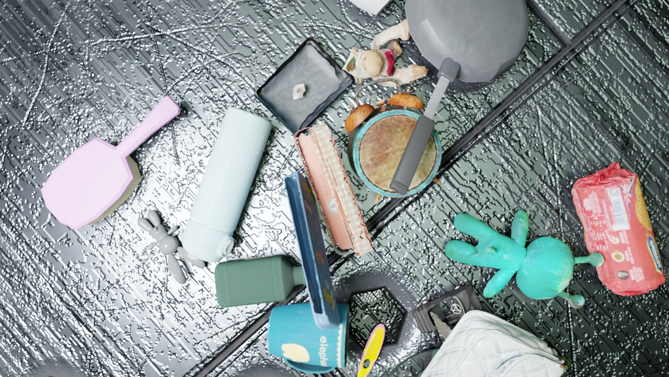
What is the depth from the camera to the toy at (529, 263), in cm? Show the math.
Edge pixels: (444, 246), (601, 265)
Physical size parallel to the image plane ≈ 21.2 cm
Size in the image = √((601 - 444)² + (265 - 246)²) = 158 px
Focal length ≈ 480 px
Distance from the camera = focal length × physical size / size in the image = 480 × 21.2 / 158 = 64.4 cm
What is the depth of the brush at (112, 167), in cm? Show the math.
Edge pixels: (52, 215), (177, 103)
Physical size parallel to the image plane ≈ 23.5 cm
Size in the image = √((177 - 52)² + (215 - 103)²) = 168 px
Distance from the camera = focal length × physical size / size in the image = 480 × 23.5 / 168 = 67.1 cm
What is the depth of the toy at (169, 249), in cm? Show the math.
Edge pixels: (137, 219), (185, 280)
Physical size parallel to the image plane ≈ 11.0 cm
Size in the image = √((185 - 137)² + (280 - 219)²) = 78 px
Distance from the camera = focal length × physical size / size in the image = 480 × 11.0 / 78 = 67.7 cm
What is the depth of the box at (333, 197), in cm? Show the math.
Edge pixels: (310, 127), (359, 255)
Physical size parallel to the image plane ≈ 18.5 cm
Size in the image = √((359 - 310)² + (255 - 127)²) = 137 px
Distance from the camera = focal length × physical size / size in the image = 480 × 18.5 / 137 = 64.8 cm
